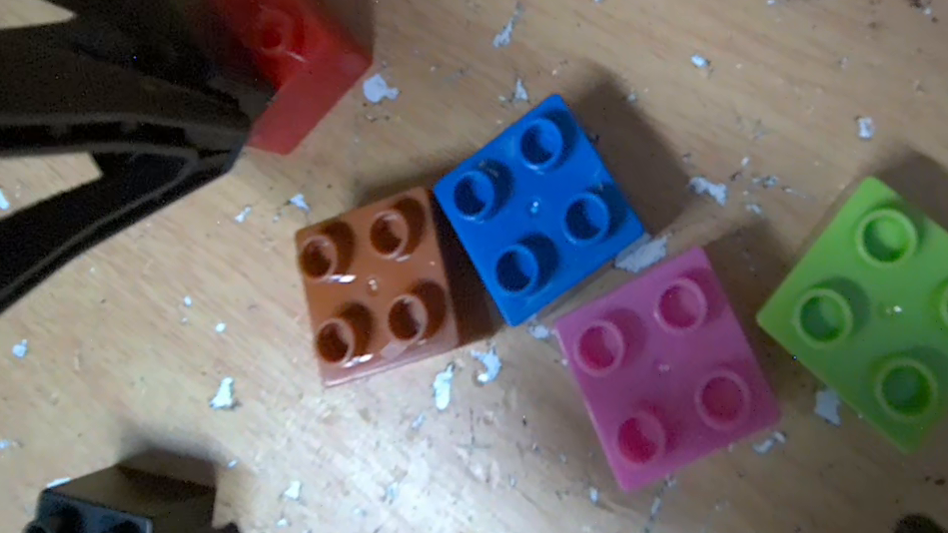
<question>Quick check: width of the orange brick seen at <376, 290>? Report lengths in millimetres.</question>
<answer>31 mm, roughly.</answer>
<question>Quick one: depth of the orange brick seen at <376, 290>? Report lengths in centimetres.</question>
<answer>13.5 cm or so.</answer>
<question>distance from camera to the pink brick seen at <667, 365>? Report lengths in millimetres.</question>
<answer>It's about 121 mm away.</answer>
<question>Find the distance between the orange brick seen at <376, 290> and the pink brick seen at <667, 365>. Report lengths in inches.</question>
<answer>2.3 in or so.</answer>
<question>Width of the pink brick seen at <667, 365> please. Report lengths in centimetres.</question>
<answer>Around 3.1 cm across.</answer>
